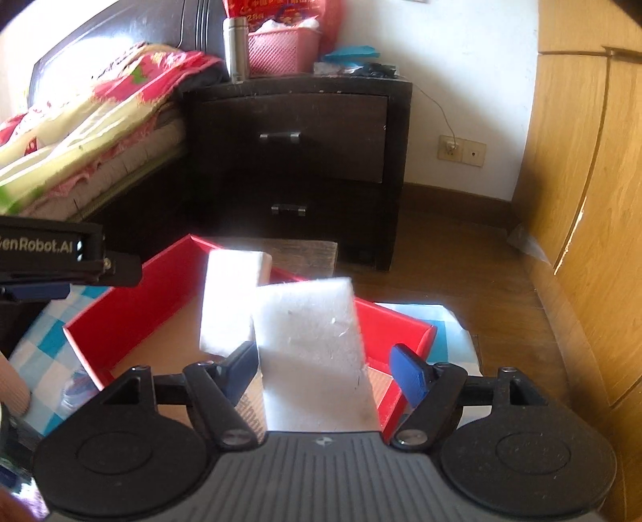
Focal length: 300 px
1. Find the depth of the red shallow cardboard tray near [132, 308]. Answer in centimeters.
27.1 cm
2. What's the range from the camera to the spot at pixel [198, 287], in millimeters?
345 mm
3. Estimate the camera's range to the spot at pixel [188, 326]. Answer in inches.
11.9 in
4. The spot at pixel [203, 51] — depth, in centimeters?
69.4 cm
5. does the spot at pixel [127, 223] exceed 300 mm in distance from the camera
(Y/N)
Y
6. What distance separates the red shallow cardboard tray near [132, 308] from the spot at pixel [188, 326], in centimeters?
6.7 cm
